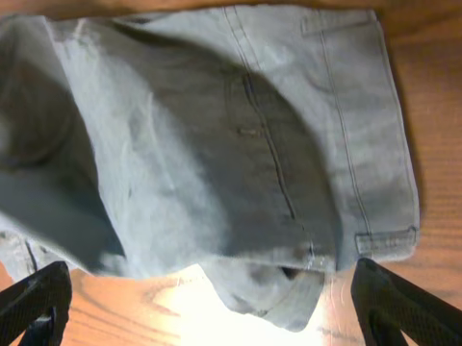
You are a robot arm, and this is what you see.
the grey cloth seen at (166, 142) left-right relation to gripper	Left.
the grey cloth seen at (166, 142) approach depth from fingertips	4 inches.
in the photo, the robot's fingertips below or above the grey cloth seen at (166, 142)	Below.
